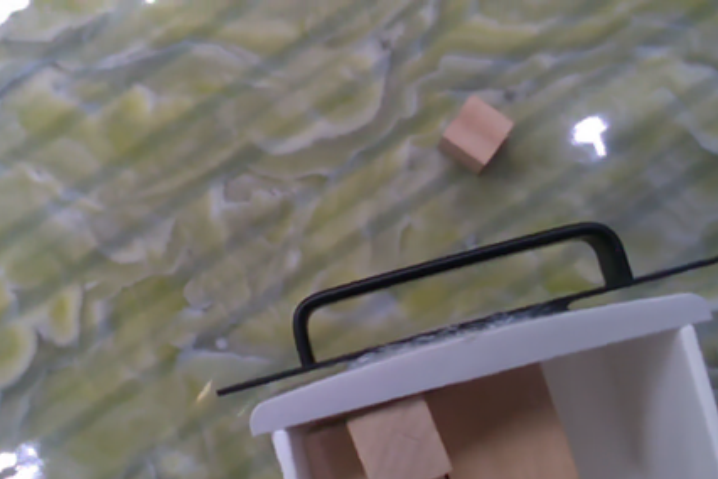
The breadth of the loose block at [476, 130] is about 3 cm.
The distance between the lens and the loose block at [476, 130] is 44 cm.
